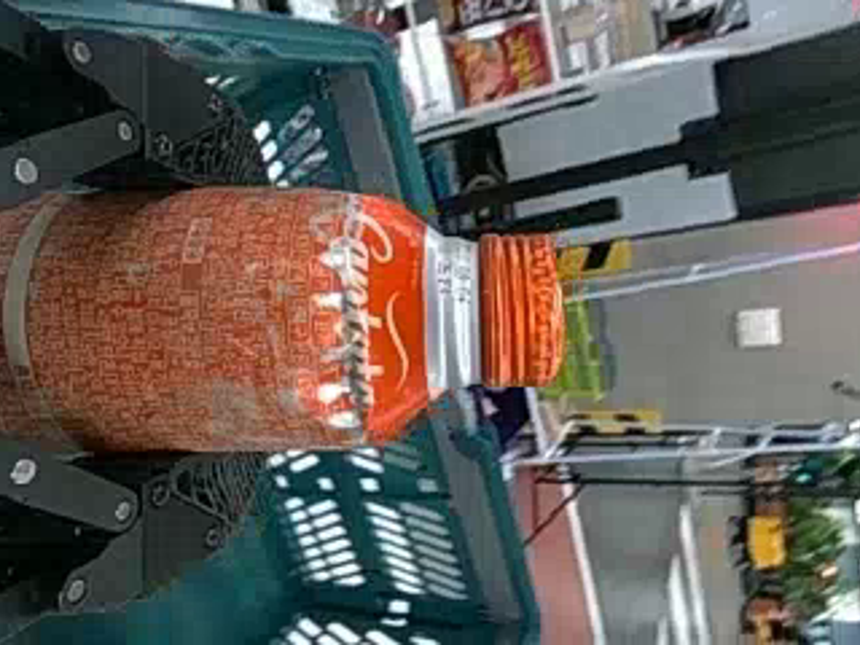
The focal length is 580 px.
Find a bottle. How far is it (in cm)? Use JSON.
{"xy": [232, 318], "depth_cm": 12.4}
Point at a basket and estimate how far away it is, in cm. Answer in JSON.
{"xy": [374, 557], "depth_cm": 48.7}
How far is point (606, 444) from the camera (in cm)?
223.1
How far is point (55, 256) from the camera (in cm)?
13.2
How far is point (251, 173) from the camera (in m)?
0.169
